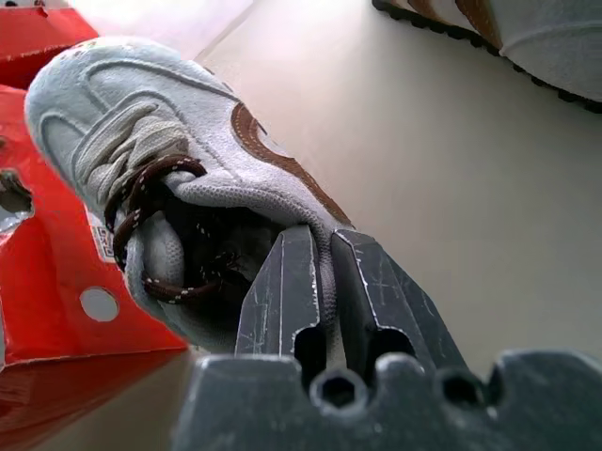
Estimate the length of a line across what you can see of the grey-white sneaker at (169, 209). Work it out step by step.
Physical span ≈ 6.0 cm
Edge pixels: (116, 259), (260, 126)
Span in the image = √((260 - 116)² + (259 - 126)²) = 196 px
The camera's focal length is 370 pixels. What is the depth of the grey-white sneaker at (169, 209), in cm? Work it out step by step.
Depth = focal length · physical span / span in the image = 370 · 6.0 / 196 = 11.3 cm
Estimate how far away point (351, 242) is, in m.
0.085
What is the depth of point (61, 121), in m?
0.119
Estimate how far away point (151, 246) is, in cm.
10.1
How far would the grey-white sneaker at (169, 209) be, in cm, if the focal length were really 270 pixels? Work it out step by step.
Depth = focal length · physical span / span in the image = 270 · 6.0 / 196 = 8.3 cm
